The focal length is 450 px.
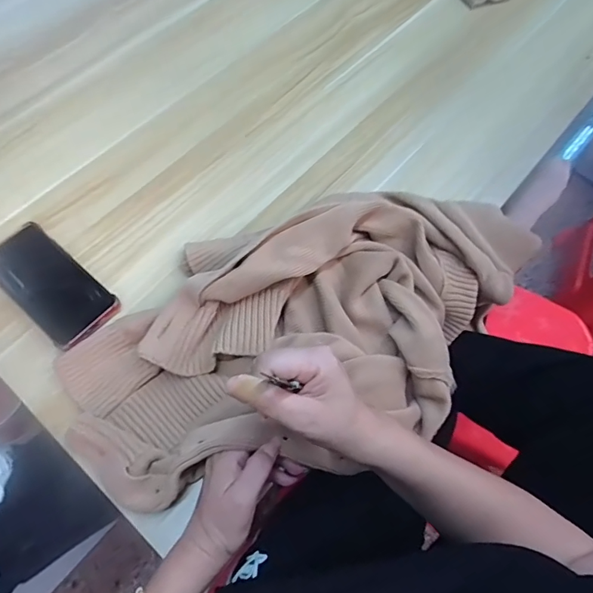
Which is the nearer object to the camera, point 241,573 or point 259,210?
point 241,573

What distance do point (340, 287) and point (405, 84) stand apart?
0.386 metres

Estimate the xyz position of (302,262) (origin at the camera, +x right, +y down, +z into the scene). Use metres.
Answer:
(0.006, -0.034, 0.461)

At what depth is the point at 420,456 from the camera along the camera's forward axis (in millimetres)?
351

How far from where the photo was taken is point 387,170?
1.975 feet

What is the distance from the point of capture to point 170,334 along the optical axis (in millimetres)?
454

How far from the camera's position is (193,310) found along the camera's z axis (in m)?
0.457

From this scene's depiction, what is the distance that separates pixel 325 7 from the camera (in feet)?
2.505

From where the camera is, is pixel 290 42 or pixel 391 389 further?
pixel 290 42

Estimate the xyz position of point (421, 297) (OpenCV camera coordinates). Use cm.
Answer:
(13.7, 0.2, 49.4)

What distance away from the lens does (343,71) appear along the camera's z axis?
2.316 ft

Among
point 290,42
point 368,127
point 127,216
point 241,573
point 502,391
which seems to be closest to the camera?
point 241,573

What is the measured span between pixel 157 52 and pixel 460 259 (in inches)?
21.30

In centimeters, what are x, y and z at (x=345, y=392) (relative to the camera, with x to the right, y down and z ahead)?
(3.7, 7.2, 33.7)

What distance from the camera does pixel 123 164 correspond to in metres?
0.601

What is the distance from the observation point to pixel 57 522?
55.5 centimetres

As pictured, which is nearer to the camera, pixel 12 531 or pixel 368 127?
pixel 12 531

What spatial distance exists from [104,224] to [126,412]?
251mm

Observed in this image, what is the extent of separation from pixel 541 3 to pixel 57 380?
0.935 metres

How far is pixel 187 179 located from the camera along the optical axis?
23.57 inches

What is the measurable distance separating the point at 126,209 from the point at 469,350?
0.467 meters

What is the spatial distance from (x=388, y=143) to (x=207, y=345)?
37.8 centimetres

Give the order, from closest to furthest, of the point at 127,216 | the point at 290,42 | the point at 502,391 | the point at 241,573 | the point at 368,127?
1. the point at 241,573
2. the point at 502,391
3. the point at 127,216
4. the point at 368,127
5. the point at 290,42
